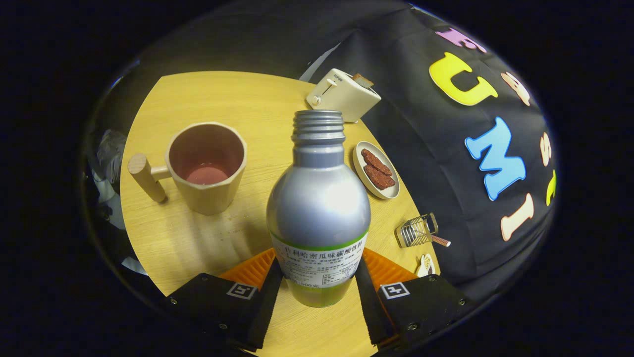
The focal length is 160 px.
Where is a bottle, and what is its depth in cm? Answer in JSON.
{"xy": [318, 208], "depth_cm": 7.4}
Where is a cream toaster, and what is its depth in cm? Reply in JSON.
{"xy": [342, 94], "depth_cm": 39.9}
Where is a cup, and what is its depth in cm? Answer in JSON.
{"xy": [206, 166], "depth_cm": 21.8}
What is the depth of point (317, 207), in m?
0.074
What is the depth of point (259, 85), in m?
0.456
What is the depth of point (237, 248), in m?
0.207
